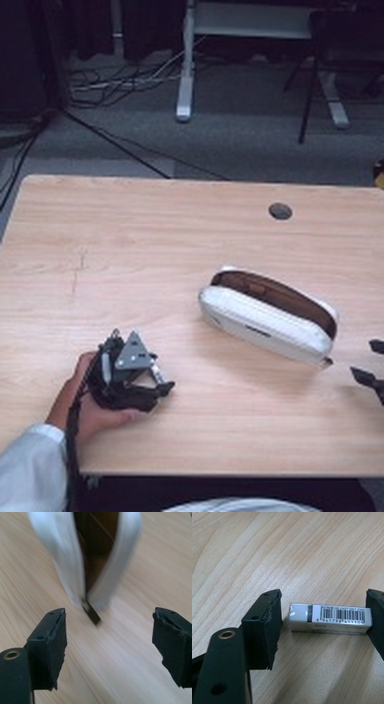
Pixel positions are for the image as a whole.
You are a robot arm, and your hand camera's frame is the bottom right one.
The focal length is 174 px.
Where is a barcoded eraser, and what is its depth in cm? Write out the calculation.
Pixel: (330, 618)
Edge pixels: (288, 617), (372, 621)
Apparent size = √((372 − 288)² + (621 − 617)²) = 84 px
Real size ≈ 4.3 cm
Depth = focal length × real size / apparent size = 174 × 4.3 / 84 = 8.9 cm
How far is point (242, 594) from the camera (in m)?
0.12
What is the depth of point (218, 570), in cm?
12.4
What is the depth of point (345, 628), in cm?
8.9
